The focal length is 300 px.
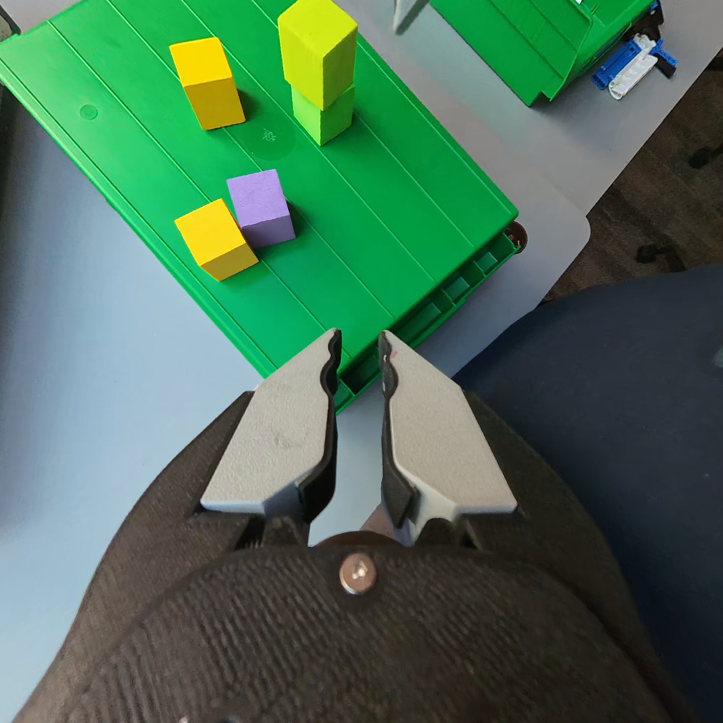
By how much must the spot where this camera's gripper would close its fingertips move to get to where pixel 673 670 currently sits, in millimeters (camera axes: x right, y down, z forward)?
(93, 107, -62)

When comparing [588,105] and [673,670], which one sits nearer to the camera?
[673,670]

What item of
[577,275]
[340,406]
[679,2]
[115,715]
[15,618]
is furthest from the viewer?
[577,275]

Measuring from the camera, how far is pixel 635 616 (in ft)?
0.16

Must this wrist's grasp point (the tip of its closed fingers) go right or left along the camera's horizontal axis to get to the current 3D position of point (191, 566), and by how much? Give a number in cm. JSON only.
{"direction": "left", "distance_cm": 3.0}

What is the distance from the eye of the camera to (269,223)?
0.15 m

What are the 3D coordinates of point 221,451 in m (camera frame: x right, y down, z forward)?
(-0.035, 0.022, 0.075)

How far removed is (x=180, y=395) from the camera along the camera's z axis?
25.8cm

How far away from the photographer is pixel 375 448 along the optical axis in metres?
0.27

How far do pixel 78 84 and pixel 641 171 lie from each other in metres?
1.82

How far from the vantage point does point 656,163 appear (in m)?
1.27

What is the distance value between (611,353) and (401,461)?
6.38 inches

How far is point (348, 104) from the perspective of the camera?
16.8 cm

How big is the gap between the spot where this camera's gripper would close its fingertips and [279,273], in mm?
62

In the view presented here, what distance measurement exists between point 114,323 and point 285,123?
21.2 centimetres

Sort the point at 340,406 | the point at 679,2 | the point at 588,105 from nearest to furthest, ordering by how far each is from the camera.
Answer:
1. the point at 340,406
2. the point at 588,105
3. the point at 679,2

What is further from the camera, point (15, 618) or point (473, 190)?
point (15, 618)

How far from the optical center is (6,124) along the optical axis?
0.849 feet

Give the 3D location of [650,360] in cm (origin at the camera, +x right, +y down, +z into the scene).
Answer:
(14.2, -0.1, 14.9)

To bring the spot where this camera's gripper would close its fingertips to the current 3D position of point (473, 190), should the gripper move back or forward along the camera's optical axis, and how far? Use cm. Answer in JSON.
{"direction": "forward", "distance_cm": 3.9}

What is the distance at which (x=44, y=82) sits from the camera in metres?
0.17

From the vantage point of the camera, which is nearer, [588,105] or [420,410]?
[420,410]

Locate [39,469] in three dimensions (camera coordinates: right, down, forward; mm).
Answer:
(-255, 86, 241)

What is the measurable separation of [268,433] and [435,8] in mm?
583

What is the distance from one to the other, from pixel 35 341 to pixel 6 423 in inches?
2.67

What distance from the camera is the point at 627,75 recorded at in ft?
1.36

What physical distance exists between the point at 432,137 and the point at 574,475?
20.7 cm
